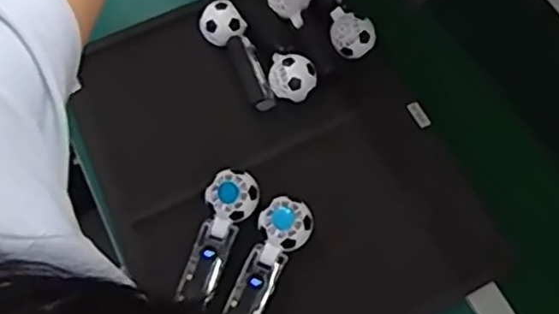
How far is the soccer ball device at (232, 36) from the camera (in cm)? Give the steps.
Edges: (204, 7), (275, 105)
Physical span ≈ 17.0 cm
Span in the image = sqrt((275 - 204)^2 + (105 - 7)^2) = 121 px
Focal length ≈ 640 px
Depth = focal length * physical span / span in the image = 640 * 17.0 / 121 = 89.9 cm
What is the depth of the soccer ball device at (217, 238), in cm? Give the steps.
Edges: (239, 171), (200, 305)
Physical span ≈ 16.9 cm
Span in the image = sqrt((239 - 200)^2 + (305 - 171)^2) = 140 px
Depth = focal length * physical span / span in the image = 640 * 16.9 / 140 = 77.3 cm
